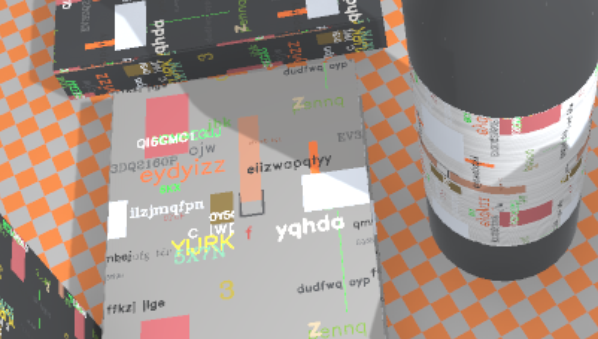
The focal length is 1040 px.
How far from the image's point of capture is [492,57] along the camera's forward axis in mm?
348

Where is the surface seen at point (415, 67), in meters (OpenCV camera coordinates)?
(0.044, -0.038, 0.393)

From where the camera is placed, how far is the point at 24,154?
1.939 ft

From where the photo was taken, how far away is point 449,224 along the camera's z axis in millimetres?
480

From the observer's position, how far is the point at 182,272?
1.638ft

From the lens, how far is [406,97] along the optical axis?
0.569 m

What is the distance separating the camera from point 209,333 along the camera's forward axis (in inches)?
18.97

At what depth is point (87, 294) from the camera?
0.542 metres

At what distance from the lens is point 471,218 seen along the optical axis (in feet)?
1.503

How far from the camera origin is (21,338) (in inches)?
16.18
